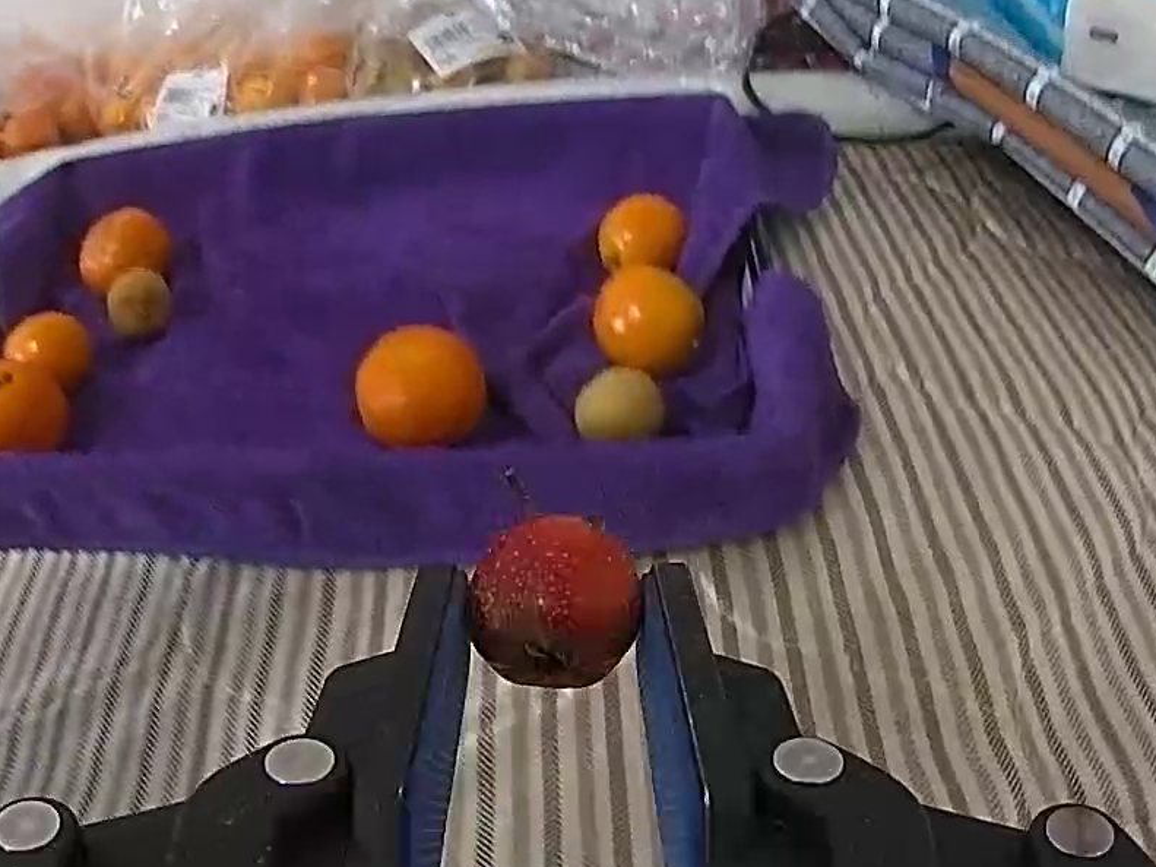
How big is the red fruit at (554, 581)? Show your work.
True span ≈ 2.2 cm
Edges: (554, 516), (554, 686)
Span in the image = 686 - 516 = 170 px
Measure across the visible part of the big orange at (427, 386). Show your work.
True span ≈ 4.0 cm
Edges: (355, 386), (485, 386)
Span in the image = 485 - 355 = 130 px
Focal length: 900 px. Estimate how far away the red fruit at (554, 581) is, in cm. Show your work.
Depth = focal length · true span / span in the image = 900 · 2.2 / 170 = 11.6 cm
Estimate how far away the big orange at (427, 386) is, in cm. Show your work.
Depth = focal length · true span / span in the image = 900 · 4.0 / 130 = 27.7 cm
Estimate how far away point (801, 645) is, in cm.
22.0
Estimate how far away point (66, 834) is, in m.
0.06
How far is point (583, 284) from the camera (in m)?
0.33
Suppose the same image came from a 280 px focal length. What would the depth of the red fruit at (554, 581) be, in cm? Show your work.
Depth = focal length · true span / span in the image = 280 · 2.2 / 170 = 3.6 cm
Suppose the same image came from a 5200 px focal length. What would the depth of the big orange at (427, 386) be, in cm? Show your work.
Depth = focal length · true span / span in the image = 5200 · 4.0 / 130 = 160.0 cm
